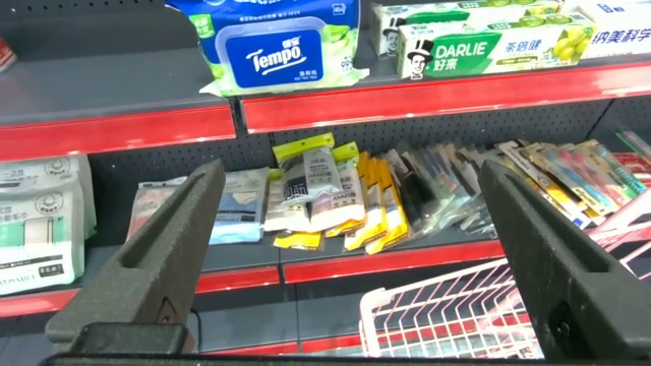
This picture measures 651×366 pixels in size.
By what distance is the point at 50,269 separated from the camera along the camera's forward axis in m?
0.703

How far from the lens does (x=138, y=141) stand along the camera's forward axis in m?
0.412

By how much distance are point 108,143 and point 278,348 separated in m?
0.762

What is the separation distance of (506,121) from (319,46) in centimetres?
67.2

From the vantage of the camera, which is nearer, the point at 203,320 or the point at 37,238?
the point at 37,238

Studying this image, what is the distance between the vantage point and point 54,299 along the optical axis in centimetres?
71.5

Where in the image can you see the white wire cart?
[447,315]

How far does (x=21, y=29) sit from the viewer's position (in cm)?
55.6

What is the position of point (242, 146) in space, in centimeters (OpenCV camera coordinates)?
(-19.3, -9.2, 84.4)

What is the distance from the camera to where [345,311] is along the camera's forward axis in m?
1.001

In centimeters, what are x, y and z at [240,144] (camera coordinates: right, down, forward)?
(-19.6, -9.6, 83.6)

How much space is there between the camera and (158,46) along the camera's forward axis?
0.501 m

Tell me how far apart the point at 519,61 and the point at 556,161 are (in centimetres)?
53.0

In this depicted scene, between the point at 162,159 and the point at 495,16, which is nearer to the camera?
the point at 495,16

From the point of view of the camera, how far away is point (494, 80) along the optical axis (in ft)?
1.325

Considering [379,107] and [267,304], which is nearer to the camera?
[379,107]

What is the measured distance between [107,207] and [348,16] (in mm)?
778

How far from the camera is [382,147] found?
2.817 ft
